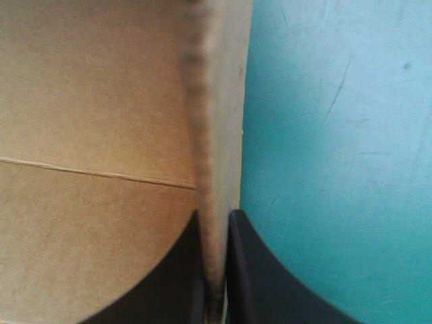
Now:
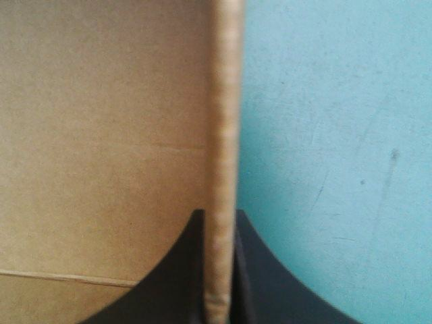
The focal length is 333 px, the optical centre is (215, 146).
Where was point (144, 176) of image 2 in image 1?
out of view
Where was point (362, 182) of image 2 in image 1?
[406, 66]
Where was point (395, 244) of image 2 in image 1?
out of view
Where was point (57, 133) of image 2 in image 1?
out of view
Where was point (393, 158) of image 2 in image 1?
out of view
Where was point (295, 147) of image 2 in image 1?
[298, 24]
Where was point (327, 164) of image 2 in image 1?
[350, 44]
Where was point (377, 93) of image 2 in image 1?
out of view
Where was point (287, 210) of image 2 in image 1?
[290, 122]
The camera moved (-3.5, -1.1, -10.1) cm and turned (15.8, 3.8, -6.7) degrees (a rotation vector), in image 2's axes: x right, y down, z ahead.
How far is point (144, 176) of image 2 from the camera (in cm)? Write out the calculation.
Same point in image 1: out of view, so can't triangulate
Estimated depth ≈ 16.6 cm
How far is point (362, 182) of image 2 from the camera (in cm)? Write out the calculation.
Same point in image 1: (406, 66)
Lens distortion: small
Without the rotation = (406, 66) rotated by (-15.8, -3.8, 6.7) degrees = (377, 181)
Parallax in x = 377 - 362 = 15 px
Pixels from centre = 377 - 215 = 162 px
Depth = (focal length · move right - pixels from centre · move ahead) / parallax = (333 · (-3.5) - 162 · (-10.1)) / 15 = (-1165.5 - (-1636.2)) / 15 = 470.7 / 15 = 31.4 cm
